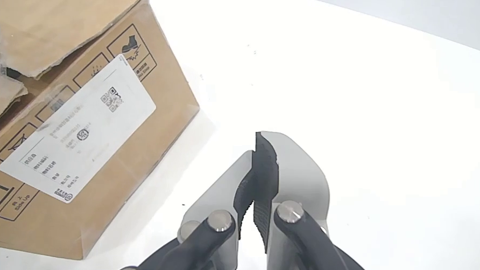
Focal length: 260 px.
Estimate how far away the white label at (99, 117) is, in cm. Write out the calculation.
Actual size ≈ 12.9 cm
Edges: (32, 186), (138, 79)
Size in pixels = √((138 - 32)² + (186 - 79)²) = 151 px
Distance = focal length × actual size / size in pixels = 260 × 12.9 / 151 = 22.2 cm
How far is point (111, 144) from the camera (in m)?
0.258
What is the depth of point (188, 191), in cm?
31.5
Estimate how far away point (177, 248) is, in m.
0.079
